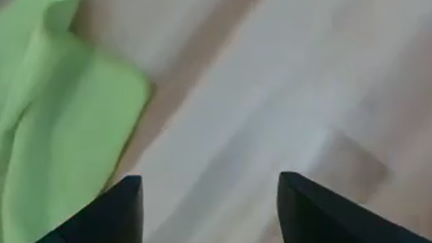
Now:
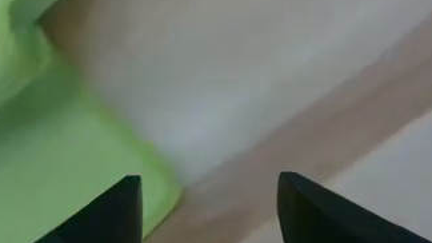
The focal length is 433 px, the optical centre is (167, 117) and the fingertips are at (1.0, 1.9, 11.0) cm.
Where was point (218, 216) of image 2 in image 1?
[171, 91]
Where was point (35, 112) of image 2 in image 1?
[76, 71]
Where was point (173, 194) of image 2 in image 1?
[148, 87]
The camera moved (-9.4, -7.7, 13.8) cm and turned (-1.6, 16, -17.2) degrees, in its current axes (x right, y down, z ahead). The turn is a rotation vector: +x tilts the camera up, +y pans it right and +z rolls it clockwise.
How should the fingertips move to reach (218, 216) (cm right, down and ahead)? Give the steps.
Match in image 1: (171, 91)
Lens distortion: small
Without the rotation = (171, 91) rotated by (1.6, -16, 17.2) degrees = (59, 62)
Shift in x = 59 − 218 = -159 px
Pixels from centre = 59 − 167 = -108 px
Depth = (focal length × move right − pixels from centre × move ahead) ÷ shift = (433 × (-9.4) − (-108) × 13.8) ÷ (-159) = (-4070.2 − (-1490.4)) ÷ (-159) = -2579.8 ÷ (-159) = 16.2 cm
Right of the camera = (x − centre x) × depth ÷ focal length = (218 − 167) × 16.2 ÷ 433 = 1.9 cm
Down from the camera = (y − centre y) × depth ÷ focal length = (216 − 117) × 16.2 ÷ 433 = 3.7 cm
Offset = (right, down, depth) − fingertips = (1.9, 3.7, 16.2) − (1.0, 1.9, 11.0) = (0.9, 1.8, 5.2) cm
Would the fingertips close on that exact spot? no
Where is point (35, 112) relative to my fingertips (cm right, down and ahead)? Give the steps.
Match in image 1: (76, 71)
Lens distortion: small
Without the rotation = (76, 71) rotated by (1.6, -16, 17.2) degrees = (-38, 7)
Shift in y = 7 − 112 = -105 px
Pixels from centre = 7 − 117 = -110 px
Depth = (focal length × move down − pixels from centre × move ahead) ÷ shift = (433 × (-7.7) − (-110) × 13.8) ÷ (-105) = (-3334.1 − (-1518)) ÷ (-105) = -1816.1 ÷ (-105) = 17.3 cm
Right of the camera = (x − centre x) × depth ÷ focal length = (35 − 167) × 17.3 ÷ 433 = -5.3 cm
Down from the camera = (y − centre y) × depth ÷ focal length = (112 − 117) × 17.3 ÷ 433 = -0.2 cm
Offset = (right, down, depth) − fingertips = (-5.3, -0.2, 17.3) − (1.0, 1.9, 11.0) = (-6.3, -2.1, 6.3) cm
Would the fingertips close on that exact spot? no
